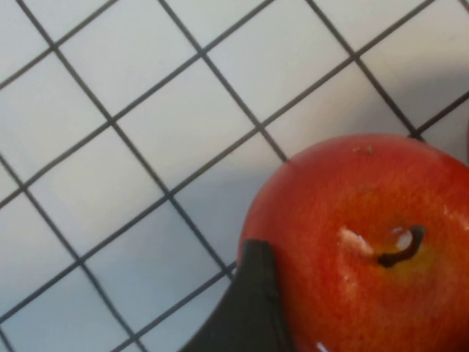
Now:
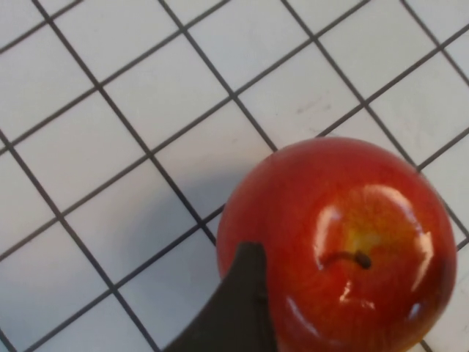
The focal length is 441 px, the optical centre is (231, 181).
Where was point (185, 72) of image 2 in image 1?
out of view
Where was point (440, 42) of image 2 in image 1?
out of view
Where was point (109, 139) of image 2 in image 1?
[309, 40]
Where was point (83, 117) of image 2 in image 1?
[279, 16]
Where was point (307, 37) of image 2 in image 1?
out of view
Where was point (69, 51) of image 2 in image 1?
out of view
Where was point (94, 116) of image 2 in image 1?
[291, 14]
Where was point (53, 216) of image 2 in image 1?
[252, 125]
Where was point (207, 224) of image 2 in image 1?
[423, 132]
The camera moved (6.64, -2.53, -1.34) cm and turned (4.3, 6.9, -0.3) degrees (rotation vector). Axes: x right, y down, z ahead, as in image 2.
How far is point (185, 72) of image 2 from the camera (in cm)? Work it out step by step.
In image 1: out of view, so can't triangulate
Estimated depth ≈ 20.9 cm
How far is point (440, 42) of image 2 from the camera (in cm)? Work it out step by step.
In image 1: out of view, so can't triangulate
Estimated depth ≈ 21.4 cm
